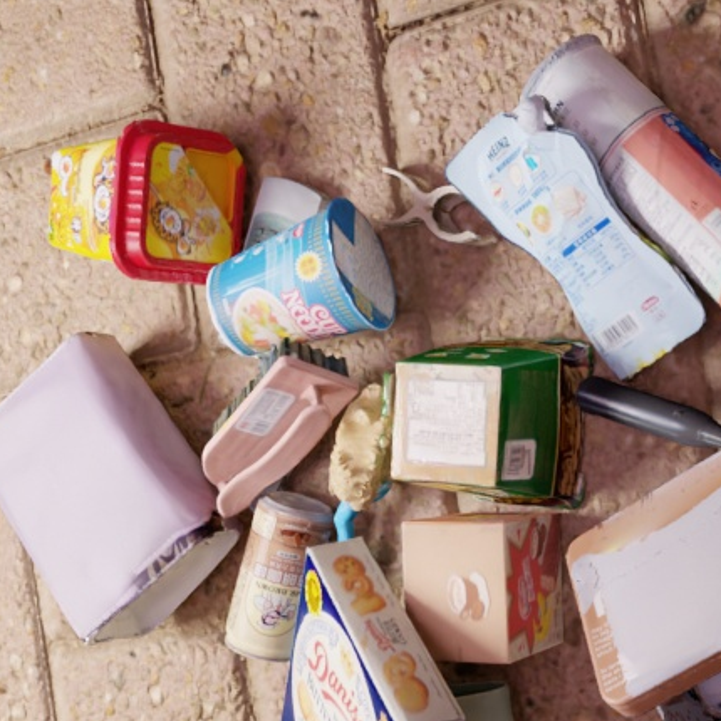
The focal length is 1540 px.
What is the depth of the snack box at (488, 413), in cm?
103.1
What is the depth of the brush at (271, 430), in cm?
109.6
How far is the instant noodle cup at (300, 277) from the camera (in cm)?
109.3
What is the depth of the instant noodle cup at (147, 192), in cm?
115.9
